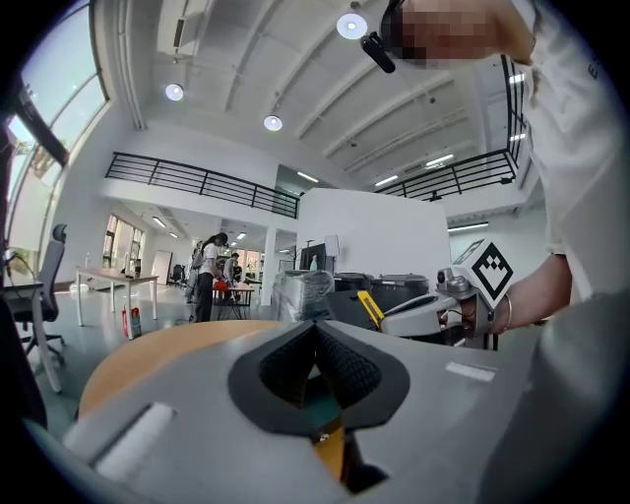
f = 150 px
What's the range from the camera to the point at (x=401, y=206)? 7.0 feet
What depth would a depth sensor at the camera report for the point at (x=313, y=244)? 12.5 feet
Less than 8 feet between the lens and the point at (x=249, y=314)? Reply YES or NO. NO
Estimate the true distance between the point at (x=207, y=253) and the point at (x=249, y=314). 6.4 feet
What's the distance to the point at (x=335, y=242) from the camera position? 8.8 feet
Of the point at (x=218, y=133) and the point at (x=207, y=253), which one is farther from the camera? The point at (x=218, y=133)
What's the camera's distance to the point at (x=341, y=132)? 15.2 feet
